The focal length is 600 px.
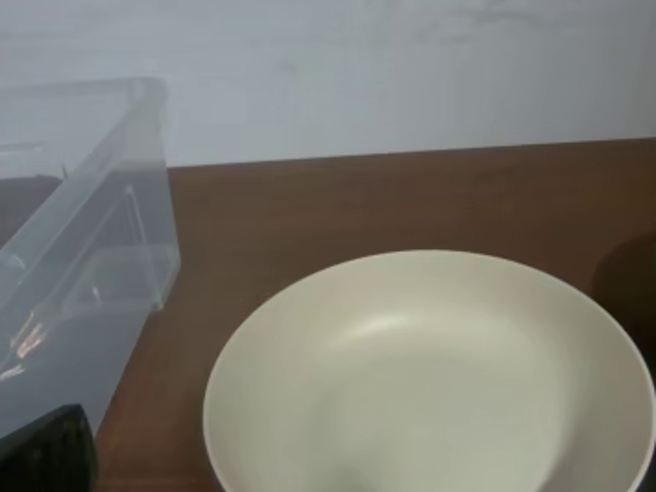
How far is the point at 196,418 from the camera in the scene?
1.110 feet

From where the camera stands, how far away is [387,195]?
53.7cm

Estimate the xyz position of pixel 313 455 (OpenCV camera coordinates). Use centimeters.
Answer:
(-0.6, 10.4, 30.5)

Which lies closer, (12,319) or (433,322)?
(12,319)

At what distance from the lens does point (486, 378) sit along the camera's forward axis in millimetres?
330

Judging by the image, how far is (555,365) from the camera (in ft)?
1.02

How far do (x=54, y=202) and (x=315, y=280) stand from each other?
14.2 centimetres

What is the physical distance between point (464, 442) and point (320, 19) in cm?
40.6

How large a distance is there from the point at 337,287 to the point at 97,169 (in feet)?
0.47

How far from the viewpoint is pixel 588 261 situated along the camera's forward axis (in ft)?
1.37

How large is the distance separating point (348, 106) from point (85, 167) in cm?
34.0

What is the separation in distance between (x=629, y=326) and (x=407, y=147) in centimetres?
31.4

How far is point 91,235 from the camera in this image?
306 millimetres

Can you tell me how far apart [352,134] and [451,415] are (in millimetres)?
359

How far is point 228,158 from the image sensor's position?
634mm

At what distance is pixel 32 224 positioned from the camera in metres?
0.25

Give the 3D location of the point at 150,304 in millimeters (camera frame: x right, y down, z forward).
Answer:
(-115, 38, 409)

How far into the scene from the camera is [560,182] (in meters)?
0.52

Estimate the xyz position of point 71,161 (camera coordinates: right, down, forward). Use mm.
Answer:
(-183, -61, 447)

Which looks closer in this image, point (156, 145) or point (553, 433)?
point (553, 433)

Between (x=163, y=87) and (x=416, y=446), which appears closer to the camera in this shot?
(x=416, y=446)

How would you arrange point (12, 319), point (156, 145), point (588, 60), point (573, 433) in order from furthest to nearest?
point (588, 60), point (156, 145), point (573, 433), point (12, 319)

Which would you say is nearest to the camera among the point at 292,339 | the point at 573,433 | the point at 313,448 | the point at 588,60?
the point at 573,433
